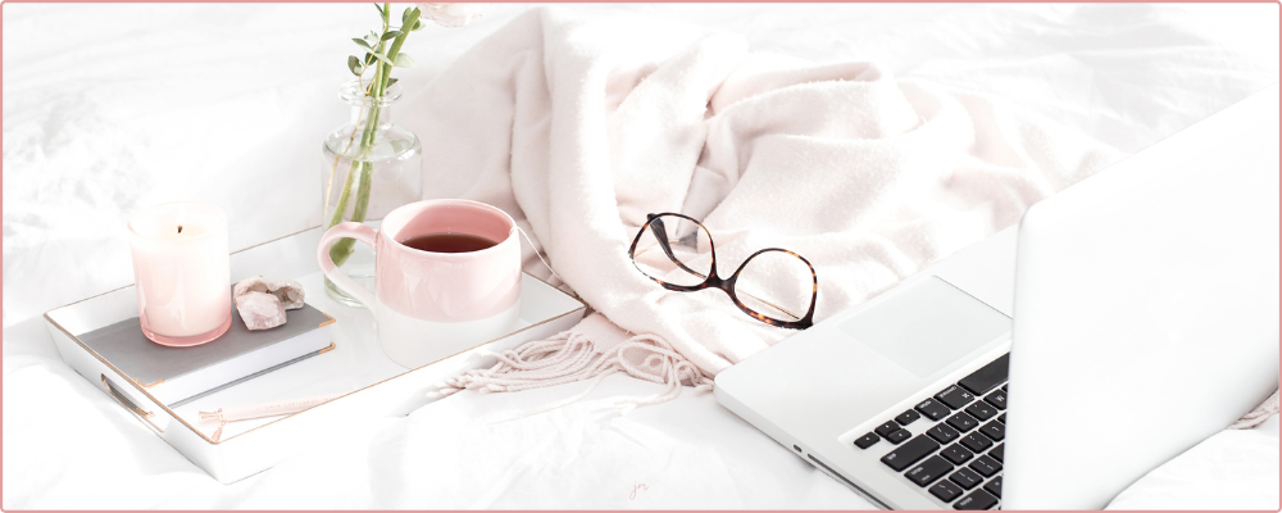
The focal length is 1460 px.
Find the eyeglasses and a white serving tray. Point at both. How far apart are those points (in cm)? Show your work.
Eyeglasses: pixel (748, 286), depth ≈ 106.3 cm
White serving tray: pixel (295, 378), depth ≈ 95.0 cm
Difference in the image plane ≈ 30.8 cm
Depth difference = 106.3 − 95.0 = 11.3 cm
Distance = √(difference in the image plane² + depth difference²) = √(30.8² + 11.3²) = 32.8 cm
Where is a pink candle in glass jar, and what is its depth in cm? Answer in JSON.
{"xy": [182, 272], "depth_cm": 90.8}
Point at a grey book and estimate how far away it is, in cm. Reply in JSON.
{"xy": [213, 355], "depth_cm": 92.5}
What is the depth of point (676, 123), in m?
1.204
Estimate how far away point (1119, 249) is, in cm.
71.7
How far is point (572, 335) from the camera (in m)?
0.994
